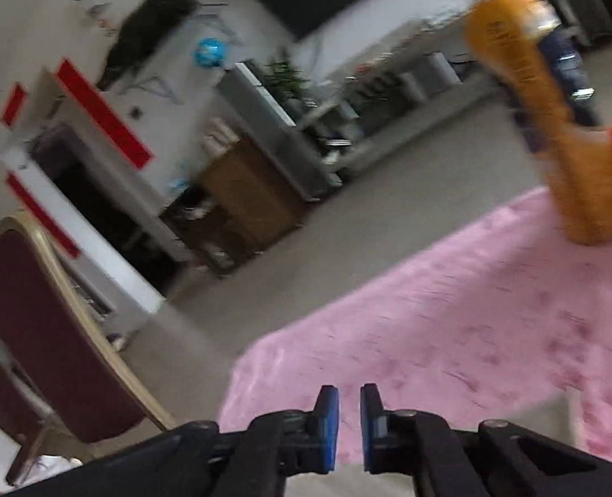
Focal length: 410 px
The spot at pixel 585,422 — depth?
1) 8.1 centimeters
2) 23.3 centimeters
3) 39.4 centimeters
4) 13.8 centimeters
2
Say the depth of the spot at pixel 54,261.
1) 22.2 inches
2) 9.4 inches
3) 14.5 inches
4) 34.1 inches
1
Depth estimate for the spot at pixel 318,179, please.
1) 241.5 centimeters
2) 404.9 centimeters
1
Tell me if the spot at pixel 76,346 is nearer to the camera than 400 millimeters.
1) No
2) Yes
1
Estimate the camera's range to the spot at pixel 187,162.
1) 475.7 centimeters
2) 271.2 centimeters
2
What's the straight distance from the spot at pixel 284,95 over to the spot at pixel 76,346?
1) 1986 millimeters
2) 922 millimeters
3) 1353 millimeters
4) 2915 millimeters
1
